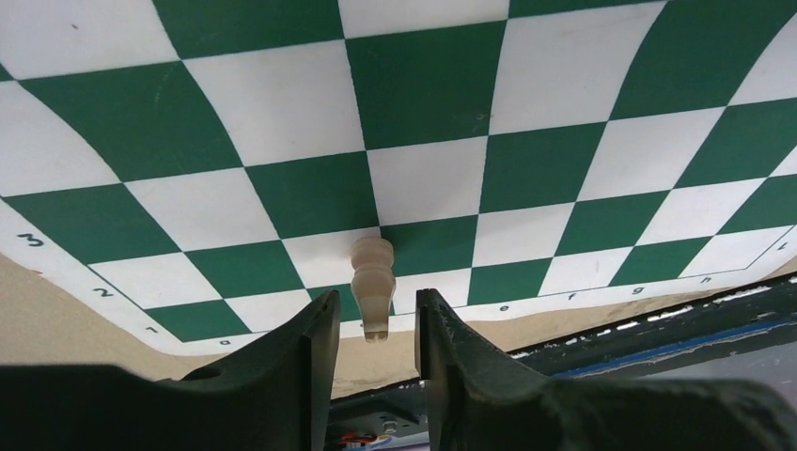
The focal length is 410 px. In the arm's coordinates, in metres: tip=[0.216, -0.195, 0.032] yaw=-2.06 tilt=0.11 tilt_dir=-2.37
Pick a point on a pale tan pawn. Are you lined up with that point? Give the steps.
Pale tan pawn: pixel (372, 249)
Spot straight below the gripper: (383, 297)
Error right in the image ~ -0.002 m
Error up in the image ~ 0.009 m
Image right, in the arm's axes = (cos(yaw), sin(yaw)) = (cos(-2.06), sin(-2.06)) = (-0.470, -0.883)
Image up, in the arm's axes = (-sin(yaw), cos(yaw)) = (0.883, -0.470)
Move = error right * image right + error up * image up = -0.002 * (-0.470, -0.883) + 0.009 * (0.883, -0.470) = (0.009, -0.002) m
Target = tip + move = (0.216, -0.195) + (0.009, -0.002) = (0.225, -0.197) m
Distance to move = sqrt(0.009**2 + (-0.002)**2) = 0.009 m
Lined up (within 0.02 m)? 0.009 < 0.02, so yes
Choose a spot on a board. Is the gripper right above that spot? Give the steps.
Board: pixel (549, 138)
Spot straight below the gripper: (383, 297)
Error right in the image ~ 0.054 m
Error up in the image ~ 0.054 m
Image right, in the arm's axes = (cos(yaw), sin(yaw)) = (cos(-2.06), sin(-2.06)) = (-0.470, -0.883)
Image up, in the arm's axes = (-sin(yaw), cos(yaw)) = (0.883, -0.470)
Move = error right * image right + error up * image up = 0.054 * (-0.470, -0.883) + 0.054 * (0.883, -0.470) = (0.022, -0.073) m
Target = tip + move = (0.216, -0.195) + (0.022, -0.073) = (0.238, -0.268) m
Distance to move = sqrt(0.022**2 + (-0.073)**2) = 0.076 m
Lined up (within 0.02 m)? 0.076 >= 0.02, so no
